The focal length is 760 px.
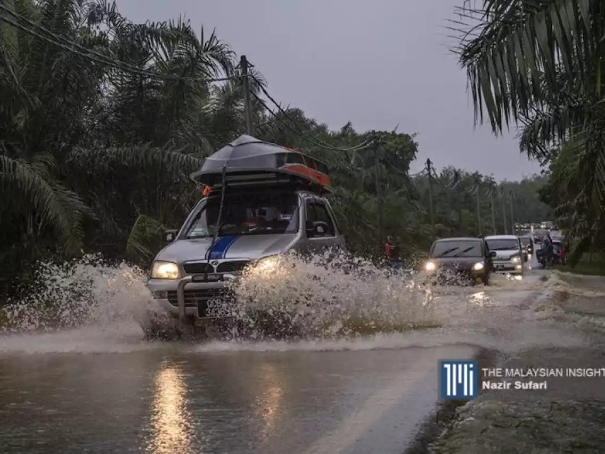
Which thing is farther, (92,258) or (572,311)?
(92,258)

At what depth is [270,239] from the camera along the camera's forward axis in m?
9.44

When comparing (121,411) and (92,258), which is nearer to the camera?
(121,411)

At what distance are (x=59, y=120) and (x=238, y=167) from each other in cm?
932

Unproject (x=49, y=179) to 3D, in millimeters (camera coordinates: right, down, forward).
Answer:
(-5398, -1007, 16212)

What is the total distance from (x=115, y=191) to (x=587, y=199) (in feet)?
44.5

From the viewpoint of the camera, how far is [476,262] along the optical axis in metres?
18.8

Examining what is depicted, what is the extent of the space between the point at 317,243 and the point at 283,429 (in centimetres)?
545

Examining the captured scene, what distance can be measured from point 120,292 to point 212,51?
466 inches

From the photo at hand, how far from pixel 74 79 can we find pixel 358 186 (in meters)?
29.1

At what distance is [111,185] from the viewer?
63.5 ft

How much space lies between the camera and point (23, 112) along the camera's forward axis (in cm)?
1619

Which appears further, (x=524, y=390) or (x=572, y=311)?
(x=572, y=311)

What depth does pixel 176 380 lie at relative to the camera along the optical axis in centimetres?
673

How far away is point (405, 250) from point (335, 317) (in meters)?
32.1

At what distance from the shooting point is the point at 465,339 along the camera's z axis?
8.56 meters

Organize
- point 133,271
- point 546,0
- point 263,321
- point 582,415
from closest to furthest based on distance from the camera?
point 582,415 < point 546,0 < point 263,321 < point 133,271

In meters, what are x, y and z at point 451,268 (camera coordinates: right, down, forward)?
(3.66, 1.02, 18.84)

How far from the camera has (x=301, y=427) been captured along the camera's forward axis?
4938mm

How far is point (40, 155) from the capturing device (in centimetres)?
1672

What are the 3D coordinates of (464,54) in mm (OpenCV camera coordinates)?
(1418, -1507, 6696)

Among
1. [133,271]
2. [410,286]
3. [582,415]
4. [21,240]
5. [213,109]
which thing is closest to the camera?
[582,415]

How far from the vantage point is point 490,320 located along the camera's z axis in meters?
10.3
